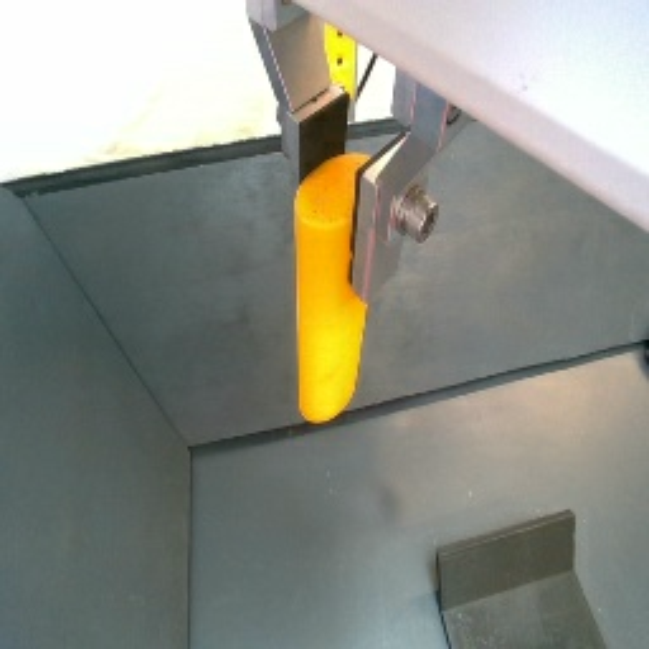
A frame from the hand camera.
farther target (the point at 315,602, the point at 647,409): the point at 647,409
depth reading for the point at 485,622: 12.5 inches
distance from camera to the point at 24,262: 12.7 inches
